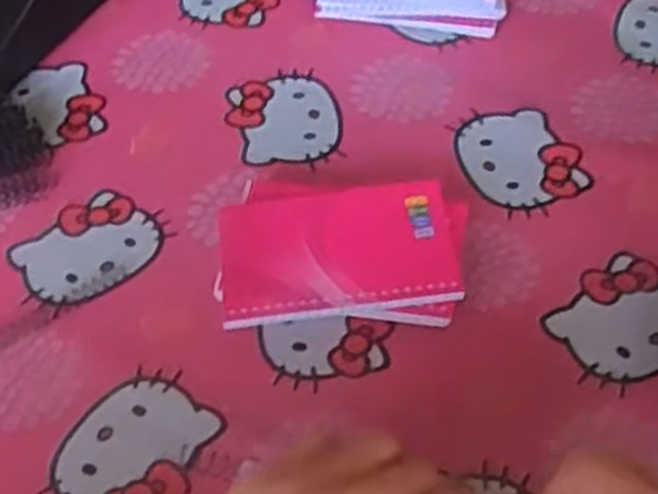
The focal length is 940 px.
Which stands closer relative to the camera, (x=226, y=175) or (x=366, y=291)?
(x=366, y=291)

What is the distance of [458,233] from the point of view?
53.4 cm

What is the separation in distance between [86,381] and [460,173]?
0.259 meters

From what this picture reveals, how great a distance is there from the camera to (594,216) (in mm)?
565

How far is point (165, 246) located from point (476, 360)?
0.201 metres

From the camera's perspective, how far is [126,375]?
1.708 feet

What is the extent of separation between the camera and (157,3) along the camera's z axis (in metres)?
0.717

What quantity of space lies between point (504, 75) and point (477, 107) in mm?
37

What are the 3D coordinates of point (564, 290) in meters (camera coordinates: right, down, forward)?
(0.136, 0.025, 0.535)

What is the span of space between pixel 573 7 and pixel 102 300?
397 mm

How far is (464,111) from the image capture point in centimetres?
62.5

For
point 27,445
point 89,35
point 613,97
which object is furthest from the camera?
point 89,35

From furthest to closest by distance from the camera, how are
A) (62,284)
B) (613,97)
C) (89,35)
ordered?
(89,35) > (613,97) > (62,284)

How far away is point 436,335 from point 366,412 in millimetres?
61

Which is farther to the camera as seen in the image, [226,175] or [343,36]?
[343,36]

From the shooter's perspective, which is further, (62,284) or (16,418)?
(62,284)

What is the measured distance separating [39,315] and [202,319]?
0.314 feet

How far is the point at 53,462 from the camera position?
49.3cm

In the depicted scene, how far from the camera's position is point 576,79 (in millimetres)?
636

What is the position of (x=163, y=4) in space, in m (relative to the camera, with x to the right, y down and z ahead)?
(-0.124, -0.182, 0.715)

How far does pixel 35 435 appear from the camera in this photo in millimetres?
501

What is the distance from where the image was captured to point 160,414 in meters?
0.506

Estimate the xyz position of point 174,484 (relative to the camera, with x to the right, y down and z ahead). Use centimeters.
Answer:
(-7.9, 12.1, 48.0)
